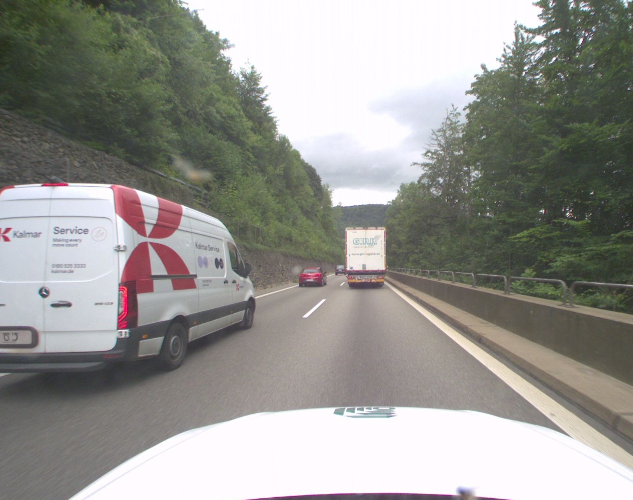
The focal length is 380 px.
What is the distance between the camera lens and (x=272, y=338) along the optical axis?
788 cm

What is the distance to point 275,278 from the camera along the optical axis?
1087 inches

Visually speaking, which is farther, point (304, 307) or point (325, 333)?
point (304, 307)

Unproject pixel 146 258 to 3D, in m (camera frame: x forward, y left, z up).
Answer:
(5.24, 2.19, -0.12)

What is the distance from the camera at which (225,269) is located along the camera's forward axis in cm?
806

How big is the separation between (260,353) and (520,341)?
451 cm

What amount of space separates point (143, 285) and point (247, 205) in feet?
86.3

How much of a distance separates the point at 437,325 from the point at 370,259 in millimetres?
14345

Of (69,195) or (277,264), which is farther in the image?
(277,264)

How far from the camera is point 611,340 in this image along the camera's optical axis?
13.5 ft

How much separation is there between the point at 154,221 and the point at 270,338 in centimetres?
347

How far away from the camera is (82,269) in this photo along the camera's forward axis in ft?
13.4

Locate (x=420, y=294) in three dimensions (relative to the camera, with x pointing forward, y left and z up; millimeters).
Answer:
(16335, -4696, -1977)

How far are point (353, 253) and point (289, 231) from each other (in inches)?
624

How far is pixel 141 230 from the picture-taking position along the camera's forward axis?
17.3ft

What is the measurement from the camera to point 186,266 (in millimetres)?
6246

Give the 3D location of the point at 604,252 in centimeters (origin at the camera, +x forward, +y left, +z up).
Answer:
(1282, -1068, -7)

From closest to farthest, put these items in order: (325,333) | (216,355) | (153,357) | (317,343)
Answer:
1. (153,357)
2. (216,355)
3. (317,343)
4. (325,333)

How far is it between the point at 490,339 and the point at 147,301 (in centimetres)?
556

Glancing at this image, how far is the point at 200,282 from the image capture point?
673cm

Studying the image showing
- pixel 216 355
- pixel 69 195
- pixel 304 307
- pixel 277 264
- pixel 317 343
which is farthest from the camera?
pixel 277 264

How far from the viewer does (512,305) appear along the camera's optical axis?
7.11 meters

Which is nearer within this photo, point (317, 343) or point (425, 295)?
point (317, 343)
